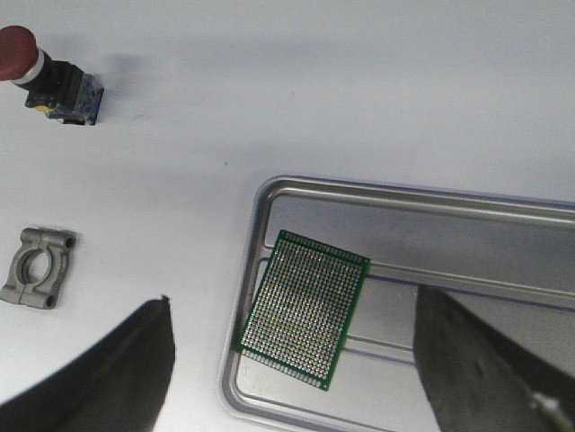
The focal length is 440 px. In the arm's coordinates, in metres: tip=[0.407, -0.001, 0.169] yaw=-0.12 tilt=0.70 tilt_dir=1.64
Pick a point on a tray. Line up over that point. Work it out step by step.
Tray: at (499, 252)
Where the gripper would land: (338, 343)
Offset right in the image ≈ 0.095 m
Offset up in the image ≈ 0.048 m
Image right, in the arm's axes = (cos(yaw), sin(yaw)) = (cos(-0.12), sin(-0.12)) = (0.993, -0.120)
Image up, in the arm's axes = (-sin(yaw), cos(yaw)) = (0.120, 0.993)
Move = offset right × image right + offset up × image up = 0.095 × (0.993, -0.120) + 0.048 × (0.120, 0.993) = (0.100, 0.036) m
Target = tip + move = (0.407, -0.001) + (0.100, 0.036) = (0.507, 0.035) m
Length of the move = √(0.100² + 0.036²) = 0.106 m
Already lined up (within 0.02 m)? 0.106 ≥ 0.02, so no
